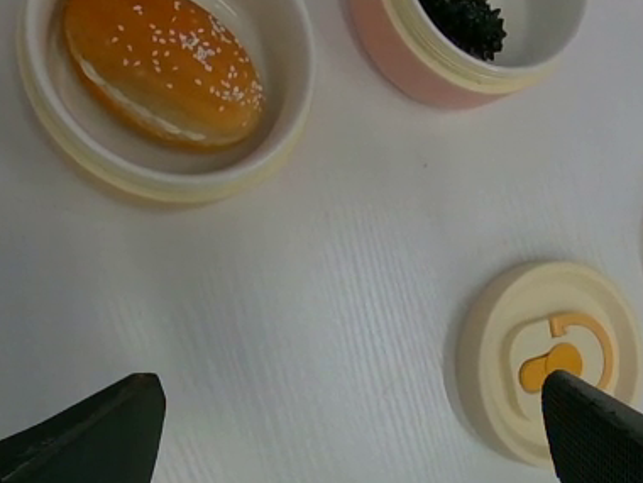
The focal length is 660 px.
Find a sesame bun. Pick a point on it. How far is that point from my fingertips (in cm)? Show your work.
Where the fingertips would meet: at (346, 389), depth ≈ 14.9 cm
Sesame bun: at (161, 65), depth ≈ 24.3 cm
Ahead = object depth - fingertip depth = 24.3 - 14.9 = 9.4 cm
Right of the fingertips ≈ -6.8 cm
Down from the fingertips ≈ -10.7 cm
Distance = √(ahead² + right² + down²) = √(9.4² + (-6.8)² + (-10.7)²) = 15.8 cm
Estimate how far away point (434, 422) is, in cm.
35.0
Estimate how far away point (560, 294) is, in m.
0.366
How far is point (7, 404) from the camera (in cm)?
27.3
